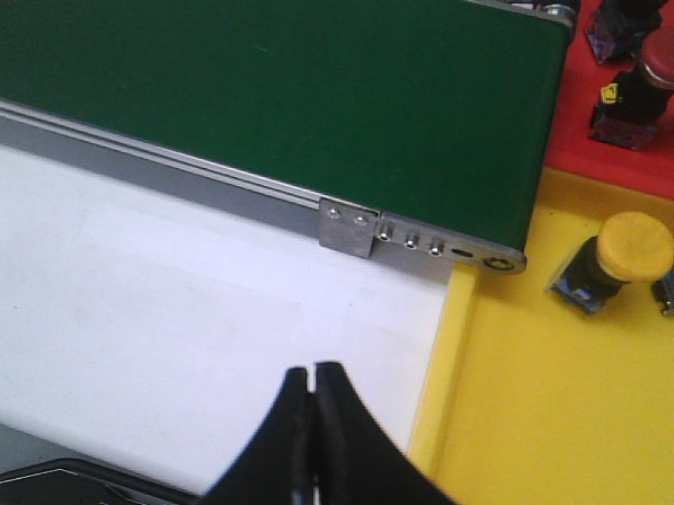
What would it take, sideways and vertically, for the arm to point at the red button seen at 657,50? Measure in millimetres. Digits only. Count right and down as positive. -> 195, -70
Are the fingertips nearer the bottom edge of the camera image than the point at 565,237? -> yes
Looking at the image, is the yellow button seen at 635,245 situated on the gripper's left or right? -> right
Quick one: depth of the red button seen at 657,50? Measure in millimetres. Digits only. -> 320
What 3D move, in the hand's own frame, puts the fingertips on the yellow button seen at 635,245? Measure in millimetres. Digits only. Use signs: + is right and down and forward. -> 160, 22, 169
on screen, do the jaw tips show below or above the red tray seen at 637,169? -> below
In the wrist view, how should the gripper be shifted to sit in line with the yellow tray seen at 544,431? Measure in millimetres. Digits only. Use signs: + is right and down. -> 132, 136
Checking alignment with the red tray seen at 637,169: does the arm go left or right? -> right
